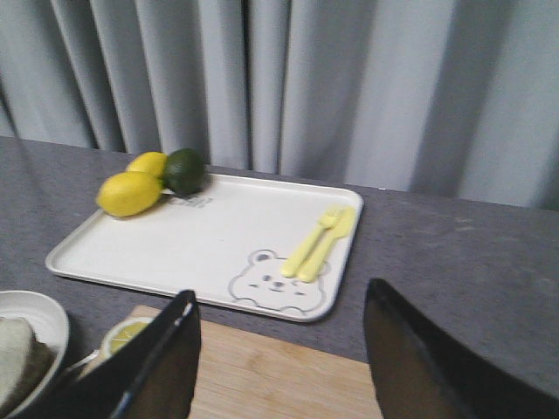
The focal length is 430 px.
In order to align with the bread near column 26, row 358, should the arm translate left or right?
left
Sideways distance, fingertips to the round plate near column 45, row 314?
253mm to the left
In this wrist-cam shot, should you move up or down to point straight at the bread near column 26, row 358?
down
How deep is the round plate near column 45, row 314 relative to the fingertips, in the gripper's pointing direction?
~293mm
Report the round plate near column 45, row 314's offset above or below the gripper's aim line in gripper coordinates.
208mm down
